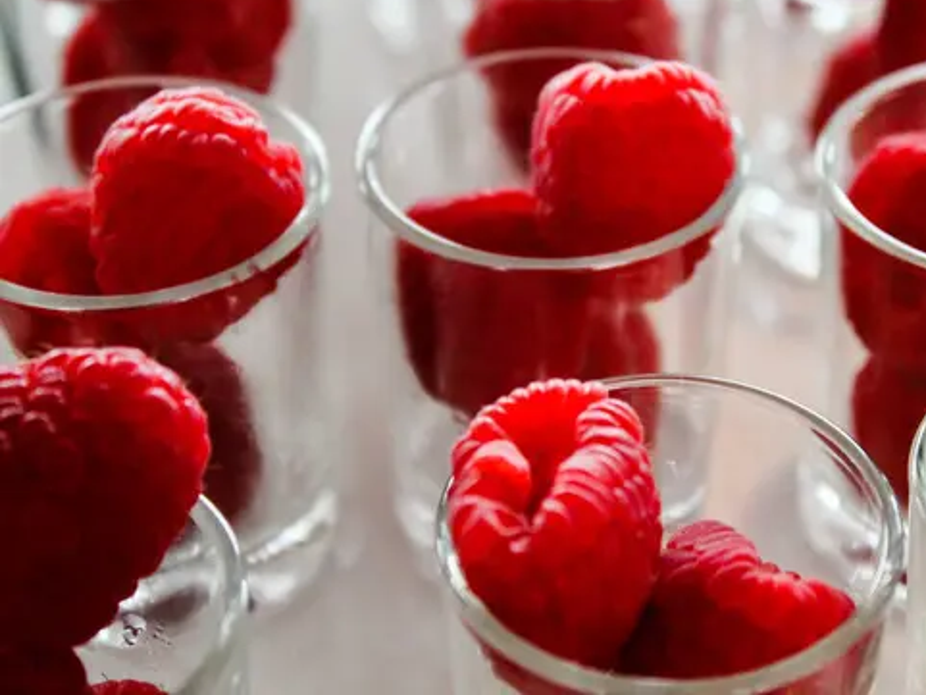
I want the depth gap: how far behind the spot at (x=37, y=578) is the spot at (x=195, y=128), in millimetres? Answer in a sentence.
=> With the spot at (x=37, y=578) set to zero depth, the spot at (x=195, y=128) sits at 39 mm.
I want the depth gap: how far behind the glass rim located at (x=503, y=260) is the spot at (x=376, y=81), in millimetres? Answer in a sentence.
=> With the glass rim located at (x=503, y=260) set to zero depth, the spot at (x=376, y=81) sits at 109 mm.
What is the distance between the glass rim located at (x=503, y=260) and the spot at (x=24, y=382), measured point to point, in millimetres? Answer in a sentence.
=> The actual distance between the glass rim located at (x=503, y=260) and the spot at (x=24, y=382) is close to 58 mm.
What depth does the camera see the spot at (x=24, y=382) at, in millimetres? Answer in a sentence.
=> The camera sees the spot at (x=24, y=382) at a depth of 250 mm.
